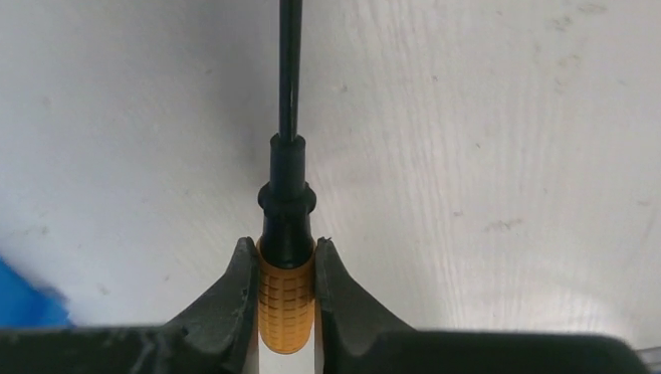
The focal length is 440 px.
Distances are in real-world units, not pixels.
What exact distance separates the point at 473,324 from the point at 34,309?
244 mm

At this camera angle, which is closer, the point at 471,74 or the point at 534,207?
the point at 471,74

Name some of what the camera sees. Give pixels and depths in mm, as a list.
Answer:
- screwdriver (286, 188): 122 mm

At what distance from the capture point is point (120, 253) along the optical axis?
0.201m

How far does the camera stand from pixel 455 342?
0.115 feet

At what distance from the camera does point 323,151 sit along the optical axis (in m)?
0.169

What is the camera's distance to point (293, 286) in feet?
0.440

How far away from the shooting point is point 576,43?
148 mm

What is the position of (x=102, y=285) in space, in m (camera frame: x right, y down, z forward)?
(-0.119, 0.051, 0.216)

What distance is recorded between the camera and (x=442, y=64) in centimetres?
14.8

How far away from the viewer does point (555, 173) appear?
18.8 centimetres

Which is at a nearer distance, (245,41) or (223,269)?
(245,41)

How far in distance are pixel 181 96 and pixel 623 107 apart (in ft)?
0.525

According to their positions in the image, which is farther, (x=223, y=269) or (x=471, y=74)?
(x=223, y=269)

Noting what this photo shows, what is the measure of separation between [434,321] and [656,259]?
118 millimetres

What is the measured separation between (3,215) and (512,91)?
0.213 m

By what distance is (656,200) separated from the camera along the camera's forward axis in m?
0.205

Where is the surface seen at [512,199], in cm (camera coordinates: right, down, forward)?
(7.9, 0.6, 19.6)
